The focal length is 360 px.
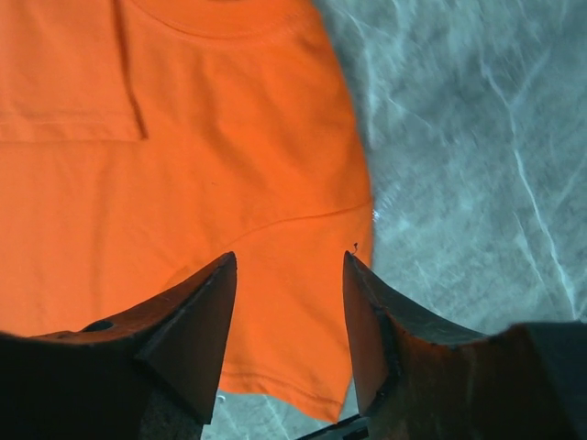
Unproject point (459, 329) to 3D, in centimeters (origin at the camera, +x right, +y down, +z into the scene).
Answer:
(3.3, 2.3, 7.4)

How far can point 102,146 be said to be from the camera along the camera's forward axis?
0.25 m

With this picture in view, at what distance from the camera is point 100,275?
0.30 m

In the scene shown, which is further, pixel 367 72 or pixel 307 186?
pixel 307 186

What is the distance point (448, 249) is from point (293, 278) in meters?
0.10

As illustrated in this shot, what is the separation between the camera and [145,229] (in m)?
0.27

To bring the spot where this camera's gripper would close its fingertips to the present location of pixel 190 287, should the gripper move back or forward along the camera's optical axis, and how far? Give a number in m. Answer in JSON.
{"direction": "back", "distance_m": 0.044}

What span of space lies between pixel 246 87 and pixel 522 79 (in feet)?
0.47

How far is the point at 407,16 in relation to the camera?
0.576ft

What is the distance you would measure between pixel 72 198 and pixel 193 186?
0.11 metres

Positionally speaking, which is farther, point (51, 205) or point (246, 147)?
point (51, 205)

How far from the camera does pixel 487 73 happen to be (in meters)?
0.18

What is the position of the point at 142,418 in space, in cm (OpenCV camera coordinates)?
(-3.0, 3.8, 6.8)

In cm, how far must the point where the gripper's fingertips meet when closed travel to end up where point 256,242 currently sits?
10.1

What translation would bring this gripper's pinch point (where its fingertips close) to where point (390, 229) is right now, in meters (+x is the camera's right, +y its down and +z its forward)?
(0.060, -0.011, 0.073)

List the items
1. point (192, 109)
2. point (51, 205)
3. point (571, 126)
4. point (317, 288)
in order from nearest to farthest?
point (571, 126) → point (192, 109) → point (317, 288) → point (51, 205)

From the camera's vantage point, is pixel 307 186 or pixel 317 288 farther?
pixel 317 288

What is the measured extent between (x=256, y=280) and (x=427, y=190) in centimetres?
13.3

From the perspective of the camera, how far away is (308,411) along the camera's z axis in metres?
0.30

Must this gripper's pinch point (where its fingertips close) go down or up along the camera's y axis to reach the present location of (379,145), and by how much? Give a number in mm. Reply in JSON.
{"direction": "up", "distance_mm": 60}

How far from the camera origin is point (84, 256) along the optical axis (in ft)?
0.98

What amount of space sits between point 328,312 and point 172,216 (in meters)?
0.13

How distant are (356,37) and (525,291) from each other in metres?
0.18

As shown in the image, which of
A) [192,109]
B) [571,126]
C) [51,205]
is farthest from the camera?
[51,205]

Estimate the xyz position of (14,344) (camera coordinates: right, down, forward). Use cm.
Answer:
(-3.2, 1.4, 4.0)

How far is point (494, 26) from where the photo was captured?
0.553 feet

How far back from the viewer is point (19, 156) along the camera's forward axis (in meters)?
0.27
